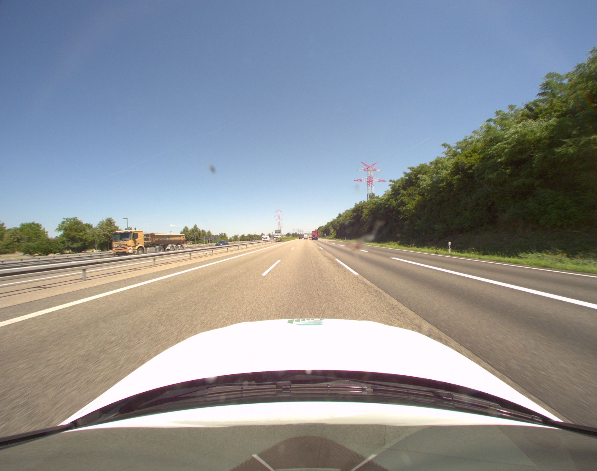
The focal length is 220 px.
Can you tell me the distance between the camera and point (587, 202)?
39.5 feet

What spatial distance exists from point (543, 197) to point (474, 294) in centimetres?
1415

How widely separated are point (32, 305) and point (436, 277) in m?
11.5

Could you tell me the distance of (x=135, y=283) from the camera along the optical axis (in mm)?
7742

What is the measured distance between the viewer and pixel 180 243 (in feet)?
122

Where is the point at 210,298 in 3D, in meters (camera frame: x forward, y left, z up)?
(5.71, 2.36, -1.64)

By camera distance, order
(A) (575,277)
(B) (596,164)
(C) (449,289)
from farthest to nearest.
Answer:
(B) (596,164) → (A) (575,277) → (C) (449,289)

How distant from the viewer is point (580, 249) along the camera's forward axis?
11.0m

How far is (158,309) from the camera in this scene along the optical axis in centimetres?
495

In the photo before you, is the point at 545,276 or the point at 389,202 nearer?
the point at 545,276

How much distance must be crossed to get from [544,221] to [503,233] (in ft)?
7.62

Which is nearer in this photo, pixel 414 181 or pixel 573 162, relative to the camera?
pixel 573 162

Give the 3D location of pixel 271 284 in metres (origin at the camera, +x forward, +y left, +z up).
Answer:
(7.37, 1.03, -1.65)

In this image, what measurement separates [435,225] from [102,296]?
2619 centimetres

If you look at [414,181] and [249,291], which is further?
[414,181]

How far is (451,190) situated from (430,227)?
538 centimetres

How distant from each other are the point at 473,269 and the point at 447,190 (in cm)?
1570

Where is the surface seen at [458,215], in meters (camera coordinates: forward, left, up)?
(22.13, -15.43, 1.86)

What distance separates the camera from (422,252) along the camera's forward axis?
1885 cm

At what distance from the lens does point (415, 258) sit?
1432 centimetres

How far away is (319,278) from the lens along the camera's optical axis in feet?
26.8

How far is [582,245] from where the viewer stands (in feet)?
36.6

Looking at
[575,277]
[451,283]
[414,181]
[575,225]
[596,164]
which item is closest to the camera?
[451,283]
